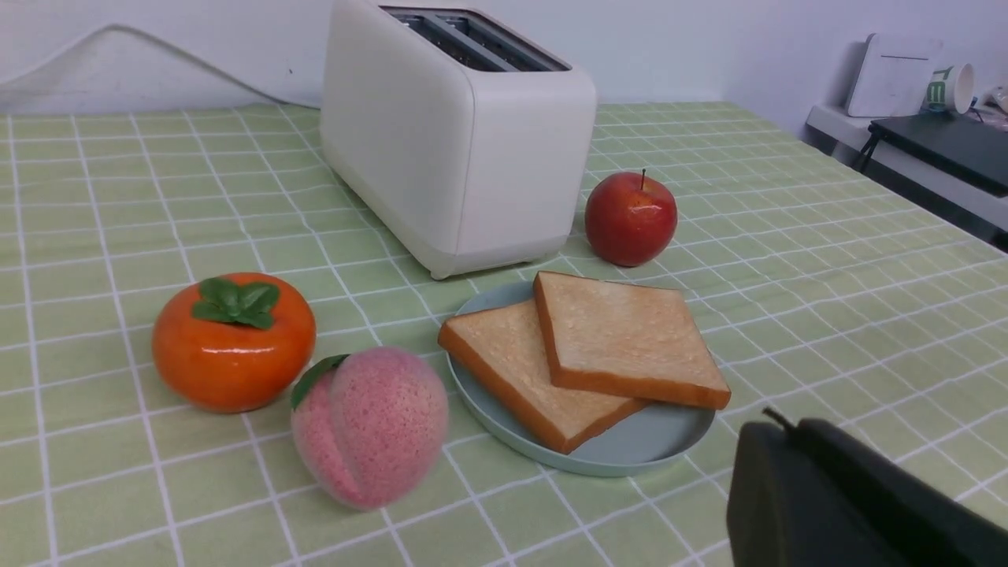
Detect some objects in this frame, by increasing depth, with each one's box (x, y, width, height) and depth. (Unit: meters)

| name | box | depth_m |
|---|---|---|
| pink peach | [292, 346, 156, 164] | 0.337 |
| orange persimmon | [152, 272, 165, 141] | 0.375 |
| bread slice | [438, 298, 212, 156] | 0.448 |
| gray plate | [449, 282, 265, 195] | 0.453 |
| white toaster | [320, 0, 277, 280] | 0.472 |
| bread slice | [534, 271, 197, 139] | 0.473 |
| red apple | [585, 170, 93, 97] | 0.593 |

